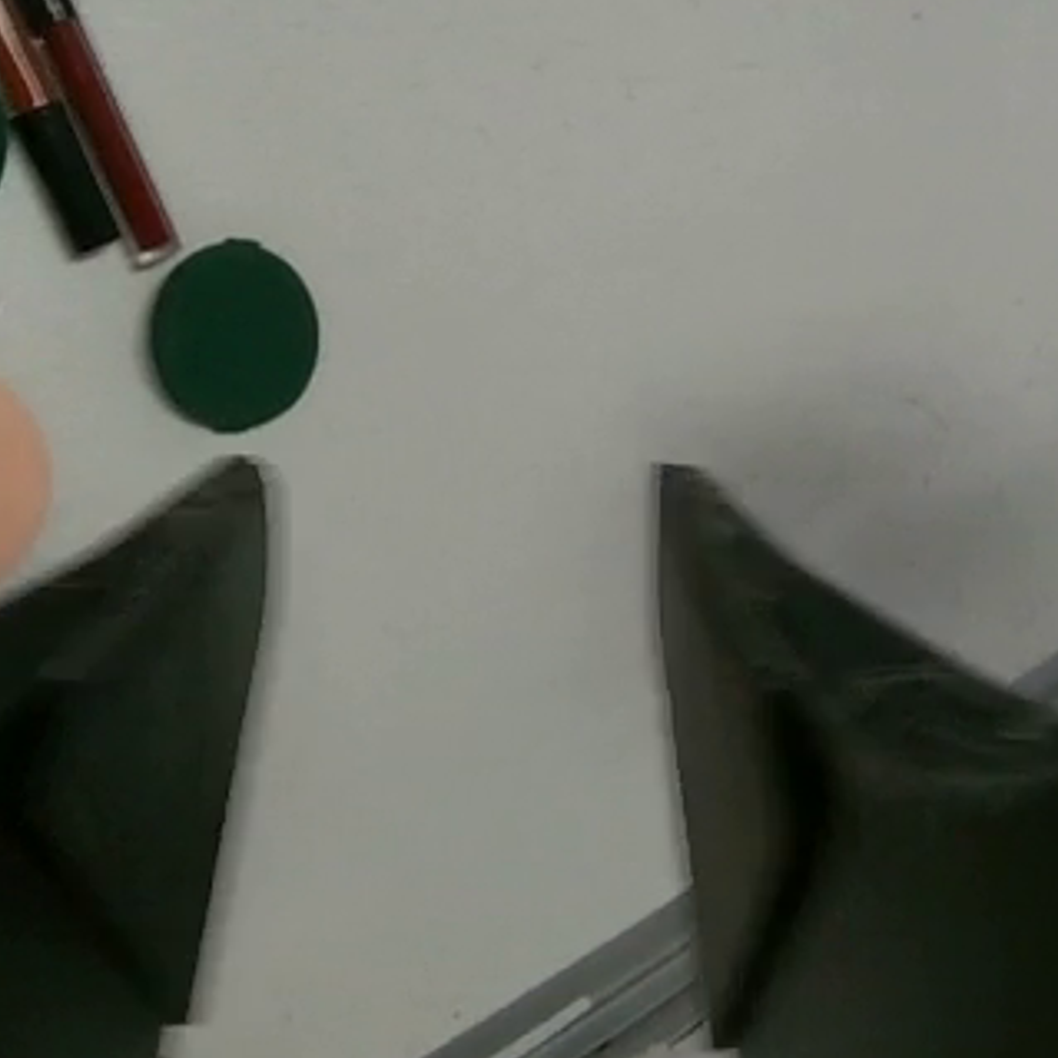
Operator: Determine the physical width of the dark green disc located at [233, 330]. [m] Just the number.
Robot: 0.050
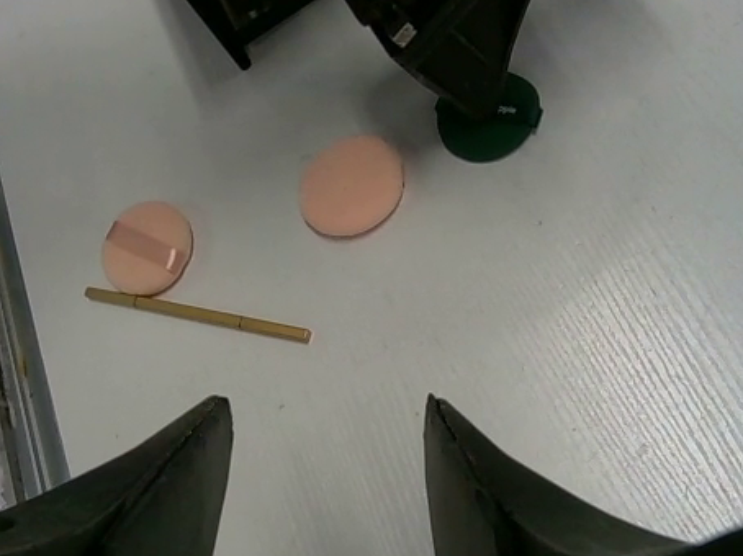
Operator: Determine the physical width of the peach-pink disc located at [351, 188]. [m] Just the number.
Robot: 0.058
